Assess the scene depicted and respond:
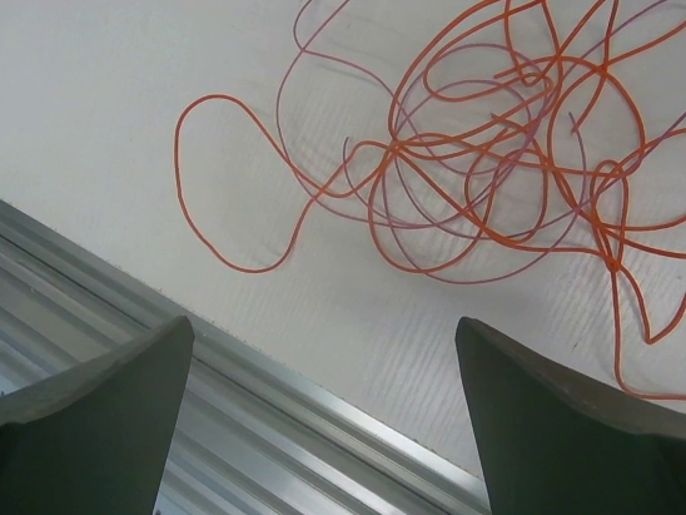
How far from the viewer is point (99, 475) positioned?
0.292 ft

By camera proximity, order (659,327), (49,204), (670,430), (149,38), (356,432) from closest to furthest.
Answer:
(670,430) → (659,327) → (356,432) → (149,38) → (49,204)

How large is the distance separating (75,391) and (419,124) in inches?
8.90

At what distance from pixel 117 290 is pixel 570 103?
303mm

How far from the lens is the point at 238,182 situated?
0.305 meters

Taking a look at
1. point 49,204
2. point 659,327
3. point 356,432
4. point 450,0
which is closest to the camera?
point 659,327

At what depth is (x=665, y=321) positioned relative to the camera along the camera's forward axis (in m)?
0.235

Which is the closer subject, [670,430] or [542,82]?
[670,430]

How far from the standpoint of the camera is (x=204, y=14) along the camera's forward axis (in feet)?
1.013

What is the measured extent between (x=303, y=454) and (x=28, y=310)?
242 mm

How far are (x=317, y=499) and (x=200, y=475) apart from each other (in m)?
0.084

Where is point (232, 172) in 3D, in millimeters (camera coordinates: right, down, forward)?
(-69, -54, 306)

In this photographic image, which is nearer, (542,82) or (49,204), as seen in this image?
(542,82)

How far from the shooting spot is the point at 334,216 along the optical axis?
28.7 cm

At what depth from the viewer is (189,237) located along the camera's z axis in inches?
12.54

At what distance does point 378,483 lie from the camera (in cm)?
28.7

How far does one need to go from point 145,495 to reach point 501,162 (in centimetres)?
22.0

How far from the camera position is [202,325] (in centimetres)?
31.9

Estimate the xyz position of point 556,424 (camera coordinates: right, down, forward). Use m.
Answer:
(0.038, 0.029, 0.086)

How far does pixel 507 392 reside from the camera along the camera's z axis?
0.357 ft

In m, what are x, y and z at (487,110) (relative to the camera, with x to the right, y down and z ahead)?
(0.075, -0.076, 0.258)

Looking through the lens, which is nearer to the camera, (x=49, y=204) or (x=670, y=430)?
(x=670, y=430)

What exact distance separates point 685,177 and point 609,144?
0.036 meters
